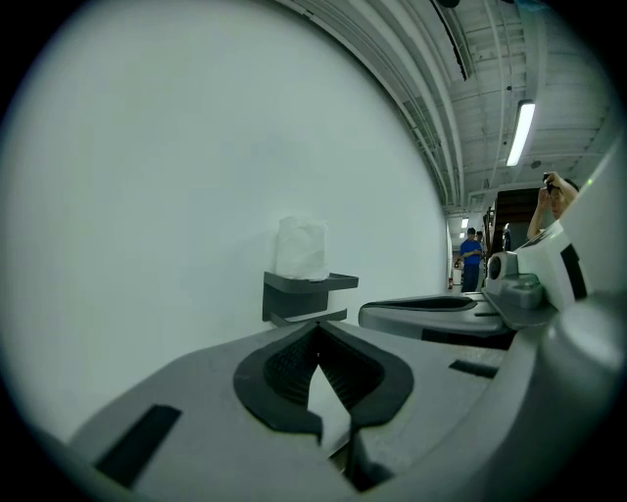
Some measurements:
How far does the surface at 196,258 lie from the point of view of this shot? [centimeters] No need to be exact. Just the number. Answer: 20
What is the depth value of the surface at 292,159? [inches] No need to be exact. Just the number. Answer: 12
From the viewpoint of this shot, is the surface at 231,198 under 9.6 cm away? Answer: no
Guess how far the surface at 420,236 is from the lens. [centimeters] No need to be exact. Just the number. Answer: 105
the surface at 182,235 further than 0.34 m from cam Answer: no
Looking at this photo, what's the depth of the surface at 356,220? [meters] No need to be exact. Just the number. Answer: 0.46
